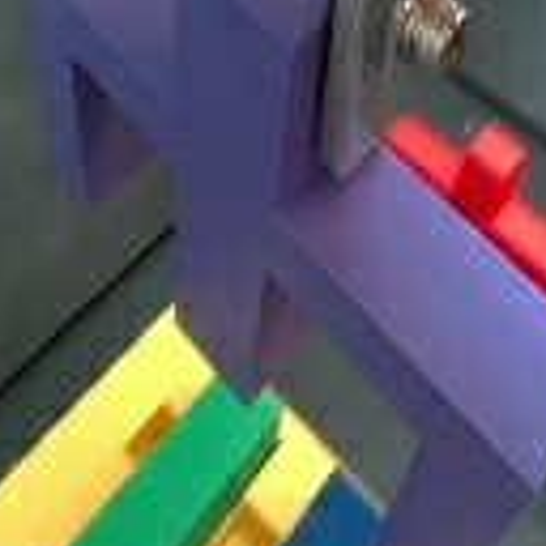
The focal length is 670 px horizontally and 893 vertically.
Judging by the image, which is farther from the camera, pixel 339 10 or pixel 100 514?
pixel 100 514

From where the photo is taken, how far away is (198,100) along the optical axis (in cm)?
14.0

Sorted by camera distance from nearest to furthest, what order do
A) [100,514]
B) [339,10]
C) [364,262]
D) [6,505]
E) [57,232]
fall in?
[339,10], [364,262], [100,514], [6,505], [57,232]

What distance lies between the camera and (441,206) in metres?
0.145

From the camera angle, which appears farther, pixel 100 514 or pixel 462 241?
pixel 100 514

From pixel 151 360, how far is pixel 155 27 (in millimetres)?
262

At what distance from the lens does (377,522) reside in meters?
0.340

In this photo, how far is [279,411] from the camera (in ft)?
1.198

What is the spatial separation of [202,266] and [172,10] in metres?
0.050

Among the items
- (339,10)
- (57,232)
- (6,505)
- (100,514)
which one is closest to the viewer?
(339,10)

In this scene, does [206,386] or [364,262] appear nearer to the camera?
[364,262]

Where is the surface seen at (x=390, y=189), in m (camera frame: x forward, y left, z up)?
(0.145, -0.025, 0.014)

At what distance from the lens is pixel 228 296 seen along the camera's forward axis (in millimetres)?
168

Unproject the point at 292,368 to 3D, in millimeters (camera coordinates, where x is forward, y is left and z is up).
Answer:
(476, -13, -50)

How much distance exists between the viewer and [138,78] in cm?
15.7

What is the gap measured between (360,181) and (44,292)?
361mm

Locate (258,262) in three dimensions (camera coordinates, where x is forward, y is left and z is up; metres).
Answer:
(0.151, 0.003, 0.002)

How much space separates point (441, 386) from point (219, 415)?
0.246 meters

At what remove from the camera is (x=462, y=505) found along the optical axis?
0.137m

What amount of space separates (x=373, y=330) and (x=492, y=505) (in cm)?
3.3

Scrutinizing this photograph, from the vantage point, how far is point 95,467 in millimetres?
370

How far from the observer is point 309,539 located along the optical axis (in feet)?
1.095

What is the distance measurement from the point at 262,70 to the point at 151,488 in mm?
252
